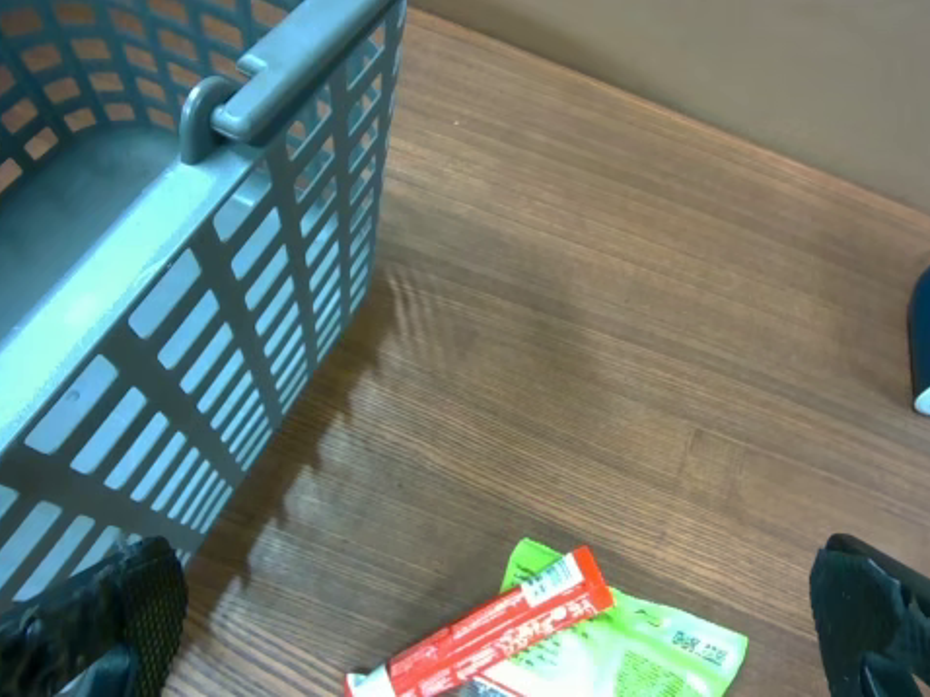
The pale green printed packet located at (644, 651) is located 30 cm from the end effector's fingertips.
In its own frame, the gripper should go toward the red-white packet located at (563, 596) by 3 cm to the right and 20 cm down.
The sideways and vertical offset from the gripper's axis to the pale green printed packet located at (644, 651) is 8 cm to the right and 23 cm down.
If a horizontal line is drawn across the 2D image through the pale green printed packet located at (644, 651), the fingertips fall above it.
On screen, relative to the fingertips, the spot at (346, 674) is lower.
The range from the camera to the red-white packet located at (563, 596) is 34 cm.
